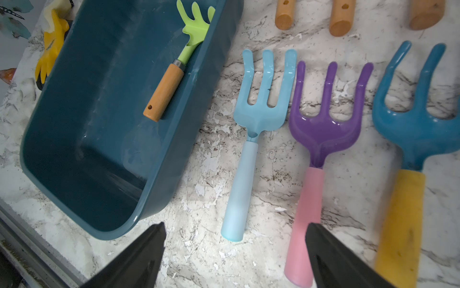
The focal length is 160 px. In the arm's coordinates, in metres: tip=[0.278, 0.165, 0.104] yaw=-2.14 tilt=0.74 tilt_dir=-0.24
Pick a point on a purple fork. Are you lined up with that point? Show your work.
Purple fork: at (326, 136)
Spot straight below the gripper: (256, 210)
Gap right in the picture ≈ 0.077 m
Gap up in the picture ≈ 0.074 m
Picture right, in the arm's axes = (cos(yaw), sin(yaw)) = (cos(-2.14), sin(-2.14)) = (-0.539, -0.842)
Picture up, in the arm's axes = (-sin(yaw), cos(yaw)) = (0.842, -0.539)
Move = gap right * picture right + gap up * picture up = 0.077 * (-0.539, -0.842) + 0.074 * (0.842, -0.539) = (0.021, -0.105) m
Goal = tip + move = (0.278, 0.165) + (0.021, -0.105) = (0.299, 0.060) m
Length of the move = sqrt(0.021^2 + (-0.105)^2) = 0.107 m
Lined up (within 0.02 m)? 0.107 >= 0.02, so no
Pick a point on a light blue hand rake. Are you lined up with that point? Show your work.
Light blue hand rake: at (257, 117)
Spot straight below the gripper: (256, 210)
Gap right in the picture ≈ 0.006 m
Gap up in the picture ≈ 0.102 m
Picture right, in the arm's axes = (cos(yaw), sin(yaw)) = (cos(-2.14), sin(-2.14)) = (-0.539, -0.842)
Picture up, in the arm's axes = (-sin(yaw), cos(yaw)) = (0.842, -0.539)
Move = gap right * picture right + gap up * picture up = 0.006 * (-0.539, -0.842) + 0.102 * (0.842, -0.539) = (0.083, -0.060) m
Goal = tip + move = (0.278, 0.165) + (0.083, -0.060) = (0.361, 0.105) m
Length of the move = sqrt(0.083^2 + (-0.060)^2) = 0.102 m
Lined up (within 0.02 m)? 0.102 >= 0.02, so no
